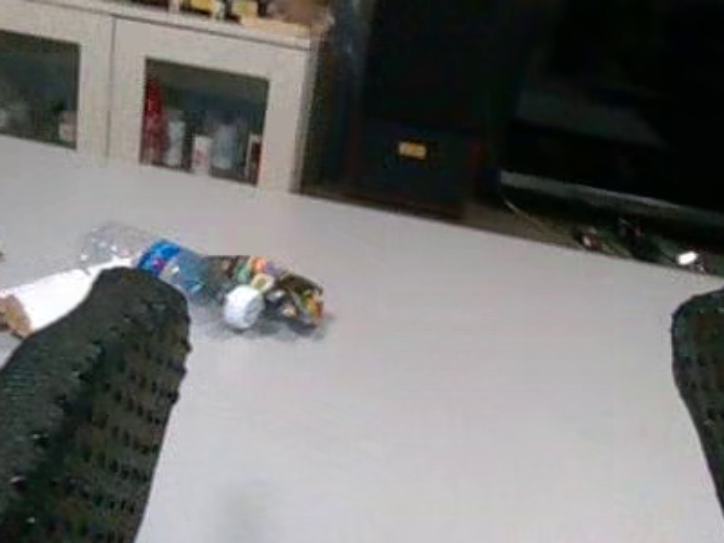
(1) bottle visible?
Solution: yep
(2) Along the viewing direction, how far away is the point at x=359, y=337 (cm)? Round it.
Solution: approx. 56 cm
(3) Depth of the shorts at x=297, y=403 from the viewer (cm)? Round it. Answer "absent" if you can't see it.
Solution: absent
